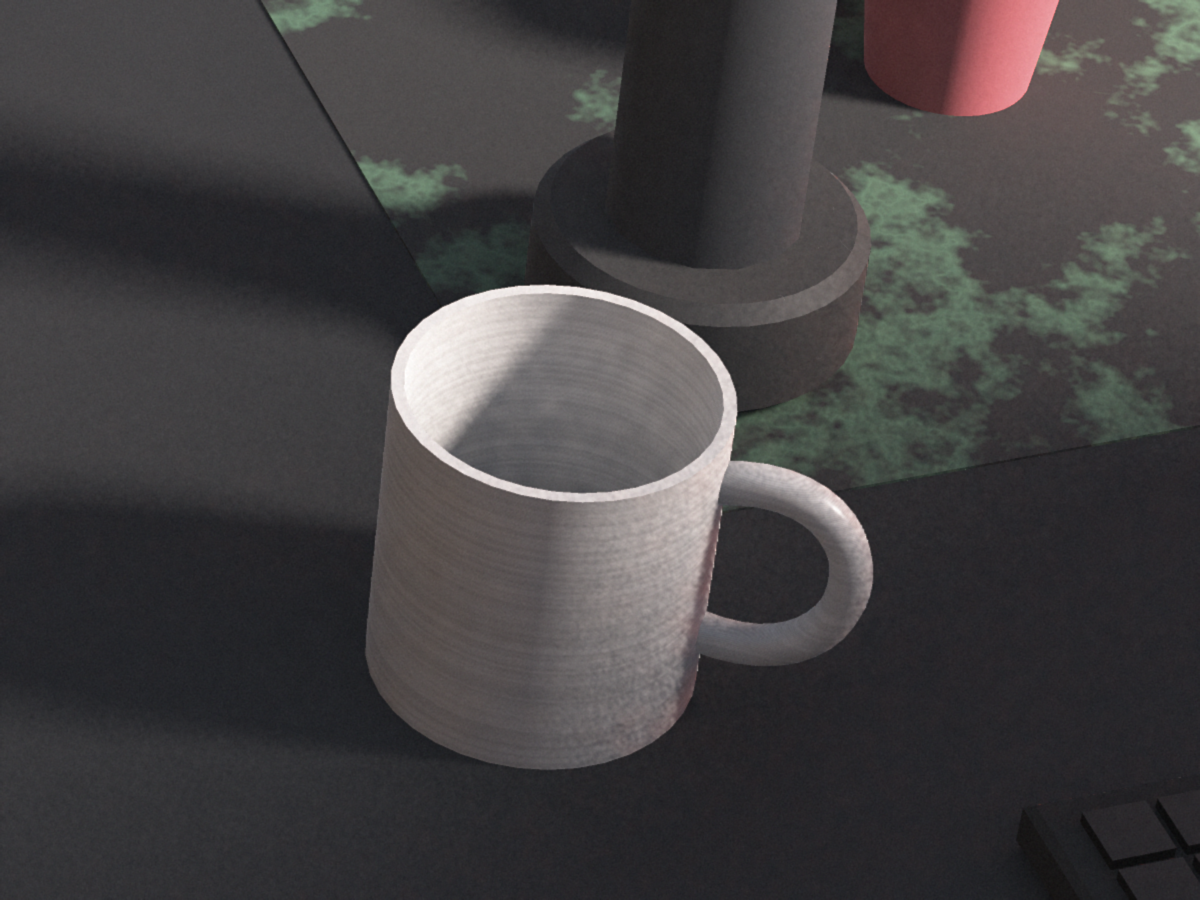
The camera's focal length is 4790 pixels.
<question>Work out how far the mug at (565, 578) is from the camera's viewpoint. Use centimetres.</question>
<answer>105.8</answer>
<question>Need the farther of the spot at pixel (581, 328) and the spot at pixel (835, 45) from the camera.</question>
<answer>spot at pixel (835, 45)</answer>
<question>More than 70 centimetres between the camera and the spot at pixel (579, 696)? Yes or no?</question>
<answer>yes</answer>
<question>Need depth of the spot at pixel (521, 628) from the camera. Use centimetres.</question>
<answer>106.7</answer>
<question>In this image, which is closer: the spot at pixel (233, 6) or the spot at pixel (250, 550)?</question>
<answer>spot at pixel (250, 550)</answer>
